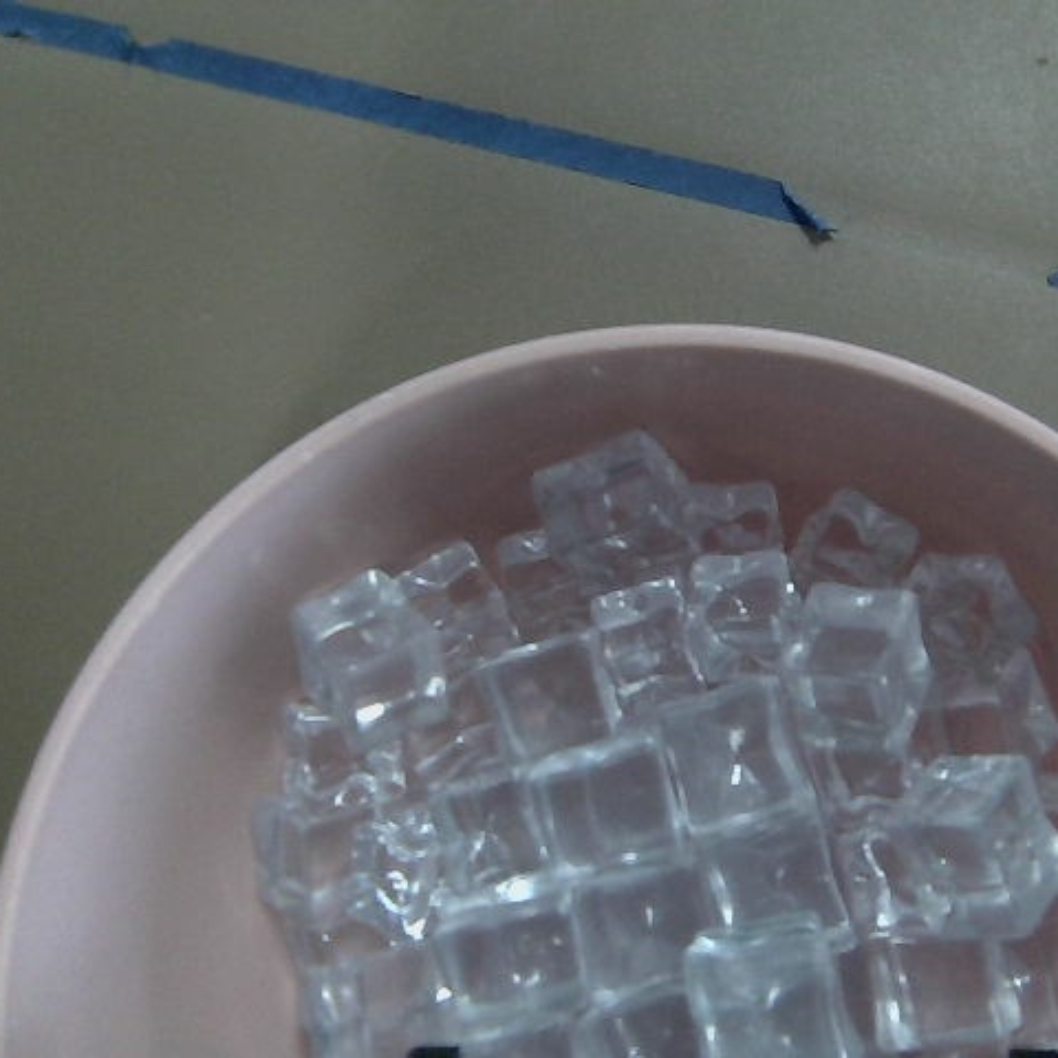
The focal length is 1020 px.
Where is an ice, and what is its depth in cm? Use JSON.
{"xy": [763, 986], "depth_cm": 16.8}
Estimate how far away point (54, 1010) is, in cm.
15.5
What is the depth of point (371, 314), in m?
0.263
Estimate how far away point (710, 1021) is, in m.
0.166
